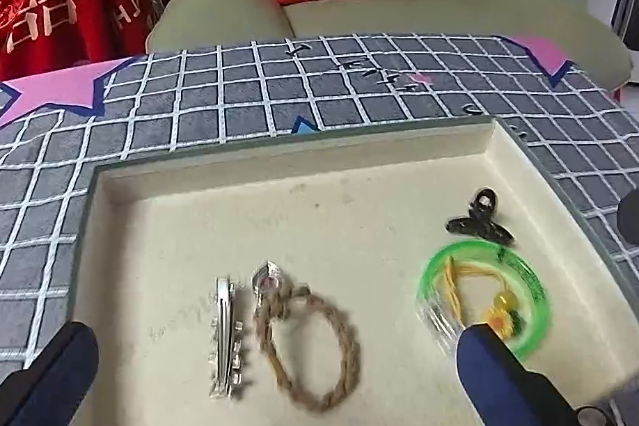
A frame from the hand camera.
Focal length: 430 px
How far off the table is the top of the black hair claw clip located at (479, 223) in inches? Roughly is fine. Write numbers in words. one inch
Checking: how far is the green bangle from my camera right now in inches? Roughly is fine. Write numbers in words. eight inches
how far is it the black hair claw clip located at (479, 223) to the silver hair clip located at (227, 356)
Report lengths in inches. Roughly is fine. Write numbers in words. six inches
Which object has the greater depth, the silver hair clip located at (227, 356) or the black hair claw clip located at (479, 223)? the black hair claw clip
